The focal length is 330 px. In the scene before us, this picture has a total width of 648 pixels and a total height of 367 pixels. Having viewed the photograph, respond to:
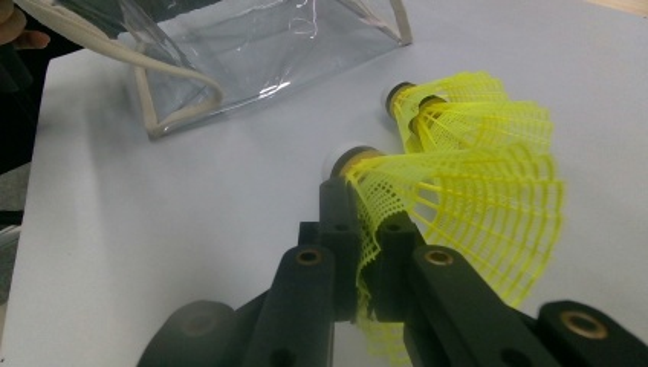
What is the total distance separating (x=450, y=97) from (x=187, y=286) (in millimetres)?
184

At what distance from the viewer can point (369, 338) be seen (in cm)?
13.8

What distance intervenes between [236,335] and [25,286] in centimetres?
22.2

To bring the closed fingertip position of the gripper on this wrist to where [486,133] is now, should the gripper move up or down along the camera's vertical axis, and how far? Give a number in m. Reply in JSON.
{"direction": "up", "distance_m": 0.034}

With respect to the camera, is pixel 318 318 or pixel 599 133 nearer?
pixel 318 318

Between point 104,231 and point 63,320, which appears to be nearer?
point 63,320

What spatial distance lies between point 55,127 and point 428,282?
37.5 centimetres

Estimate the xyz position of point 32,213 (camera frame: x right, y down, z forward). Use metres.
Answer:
(-0.212, 0.021, 0.240)

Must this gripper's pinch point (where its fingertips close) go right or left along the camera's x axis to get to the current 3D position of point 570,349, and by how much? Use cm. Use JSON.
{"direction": "right", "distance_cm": 3.0}

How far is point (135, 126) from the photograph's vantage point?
0.29 m

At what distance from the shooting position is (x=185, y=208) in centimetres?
21.8

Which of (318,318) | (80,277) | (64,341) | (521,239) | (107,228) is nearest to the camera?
(318,318)

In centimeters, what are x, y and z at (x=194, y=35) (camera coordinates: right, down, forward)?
(-15.3, -17.7, 39.4)

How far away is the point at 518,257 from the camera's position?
0.14 metres

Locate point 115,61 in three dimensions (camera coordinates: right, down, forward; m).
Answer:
(-0.241, -0.142, 0.382)

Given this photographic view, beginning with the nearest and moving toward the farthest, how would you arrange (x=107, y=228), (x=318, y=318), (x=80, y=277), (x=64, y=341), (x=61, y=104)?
(x=318, y=318)
(x=64, y=341)
(x=80, y=277)
(x=107, y=228)
(x=61, y=104)

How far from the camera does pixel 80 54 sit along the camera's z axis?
41.4 cm

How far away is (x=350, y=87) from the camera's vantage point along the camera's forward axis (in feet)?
0.90

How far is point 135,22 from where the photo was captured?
25.5 cm

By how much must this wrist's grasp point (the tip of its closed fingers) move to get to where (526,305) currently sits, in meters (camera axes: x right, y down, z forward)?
(0.076, 0.043, 0.026)

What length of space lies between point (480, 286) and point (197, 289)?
0.514ft

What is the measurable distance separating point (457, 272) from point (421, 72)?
0.784 feet

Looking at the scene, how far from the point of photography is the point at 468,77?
0.19 m

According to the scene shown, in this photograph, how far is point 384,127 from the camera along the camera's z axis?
237 millimetres

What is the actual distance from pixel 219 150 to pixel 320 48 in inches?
5.90

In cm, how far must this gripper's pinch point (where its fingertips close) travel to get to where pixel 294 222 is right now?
9.0

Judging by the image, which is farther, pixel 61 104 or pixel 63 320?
pixel 61 104
